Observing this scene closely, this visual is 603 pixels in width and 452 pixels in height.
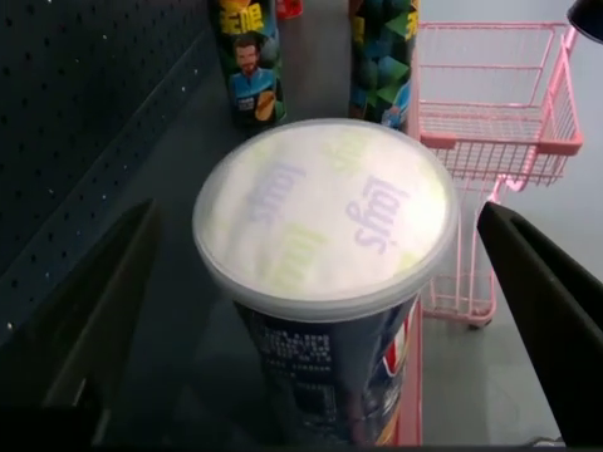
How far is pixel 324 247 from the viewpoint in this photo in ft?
0.312

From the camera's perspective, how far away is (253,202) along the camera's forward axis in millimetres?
105

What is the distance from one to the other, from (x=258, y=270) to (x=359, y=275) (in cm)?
2.3

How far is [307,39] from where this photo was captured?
2.308 ft

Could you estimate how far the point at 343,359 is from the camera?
0.371 ft

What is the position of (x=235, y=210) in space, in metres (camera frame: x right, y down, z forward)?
(-0.017, -0.004, 0.104)

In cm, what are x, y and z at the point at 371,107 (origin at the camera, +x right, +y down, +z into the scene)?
(7.1, -12.3, 43.0)

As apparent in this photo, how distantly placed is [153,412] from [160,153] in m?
0.330

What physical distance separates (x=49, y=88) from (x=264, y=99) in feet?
0.702

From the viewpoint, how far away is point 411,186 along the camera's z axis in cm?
10.9

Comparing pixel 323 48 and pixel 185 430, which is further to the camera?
pixel 323 48

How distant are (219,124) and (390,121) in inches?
9.11

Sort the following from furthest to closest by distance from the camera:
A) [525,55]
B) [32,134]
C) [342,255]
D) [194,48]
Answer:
[525,55], [194,48], [32,134], [342,255]

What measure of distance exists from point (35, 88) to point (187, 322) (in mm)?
241

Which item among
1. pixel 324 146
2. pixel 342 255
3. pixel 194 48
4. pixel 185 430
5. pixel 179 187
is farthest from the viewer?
pixel 194 48

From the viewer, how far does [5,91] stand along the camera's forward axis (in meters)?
0.322

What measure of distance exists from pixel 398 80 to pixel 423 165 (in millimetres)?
323

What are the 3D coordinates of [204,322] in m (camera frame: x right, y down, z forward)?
(-0.080, 0.078, 0.331)

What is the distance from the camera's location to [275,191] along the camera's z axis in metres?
0.108

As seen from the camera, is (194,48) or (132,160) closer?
(132,160)

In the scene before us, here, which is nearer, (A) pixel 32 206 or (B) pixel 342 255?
(B) pixel 342 255

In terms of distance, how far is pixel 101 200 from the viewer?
1.414ft

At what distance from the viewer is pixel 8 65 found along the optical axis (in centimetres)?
32.4
